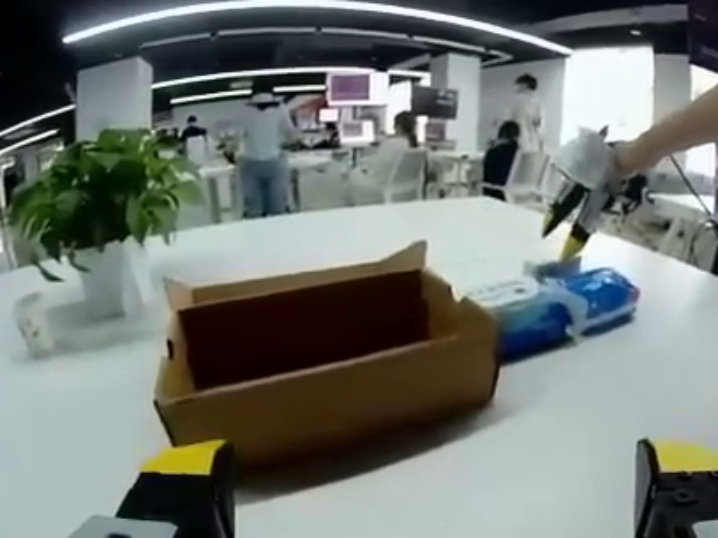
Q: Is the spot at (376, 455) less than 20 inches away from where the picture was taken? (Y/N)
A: Y
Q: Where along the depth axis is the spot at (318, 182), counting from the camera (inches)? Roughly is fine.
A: Estimated at 130 inches.
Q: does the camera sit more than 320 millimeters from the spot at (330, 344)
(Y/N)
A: Y
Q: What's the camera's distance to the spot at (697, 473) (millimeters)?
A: It's roughly 57 millimeters from the lens.
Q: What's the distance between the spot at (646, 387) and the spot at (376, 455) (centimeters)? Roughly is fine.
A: Roughly 31 centimeters.
